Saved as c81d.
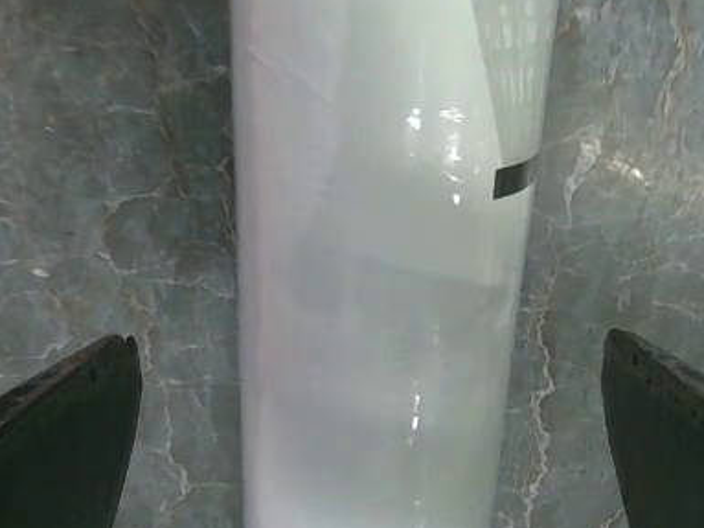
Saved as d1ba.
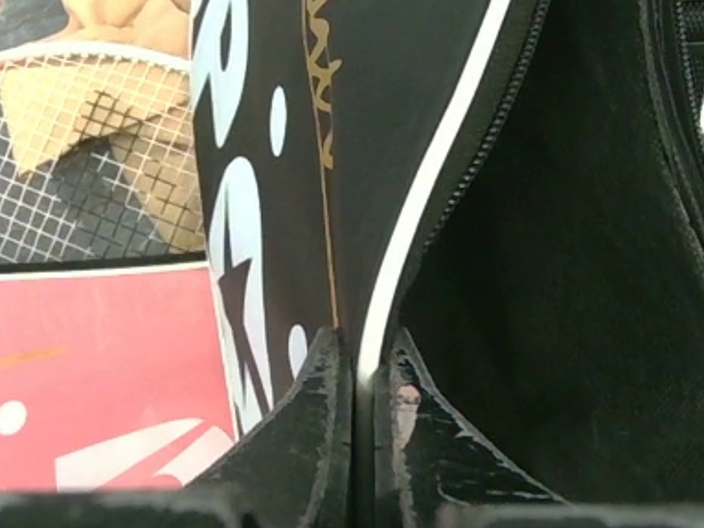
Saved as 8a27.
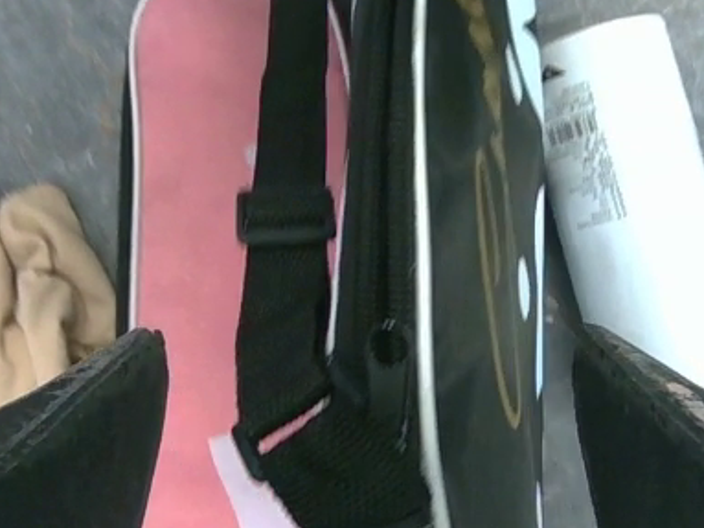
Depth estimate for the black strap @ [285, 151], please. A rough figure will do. 20 cm.
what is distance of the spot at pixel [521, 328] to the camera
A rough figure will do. 23 cm.
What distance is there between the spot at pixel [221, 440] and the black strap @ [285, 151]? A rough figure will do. 21 cm.
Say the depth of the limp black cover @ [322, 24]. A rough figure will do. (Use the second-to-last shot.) 17 cm.
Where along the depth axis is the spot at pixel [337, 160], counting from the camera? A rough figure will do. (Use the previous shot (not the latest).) 15 cm.
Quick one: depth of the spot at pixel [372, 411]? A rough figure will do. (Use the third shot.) 14 cm.
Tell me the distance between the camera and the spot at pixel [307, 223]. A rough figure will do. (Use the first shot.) 16 cm.
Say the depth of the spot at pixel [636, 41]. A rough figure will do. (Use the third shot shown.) 30 cm.
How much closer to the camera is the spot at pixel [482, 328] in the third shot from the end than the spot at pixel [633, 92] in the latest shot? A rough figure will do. 13 cm.
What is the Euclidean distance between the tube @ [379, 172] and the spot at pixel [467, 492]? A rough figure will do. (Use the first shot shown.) 9 cm.
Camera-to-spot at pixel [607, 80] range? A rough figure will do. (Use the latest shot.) 30 cm.
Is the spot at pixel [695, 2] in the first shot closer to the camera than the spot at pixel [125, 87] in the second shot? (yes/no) Yes.
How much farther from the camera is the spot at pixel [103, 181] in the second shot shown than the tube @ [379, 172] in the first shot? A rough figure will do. 25 cm.
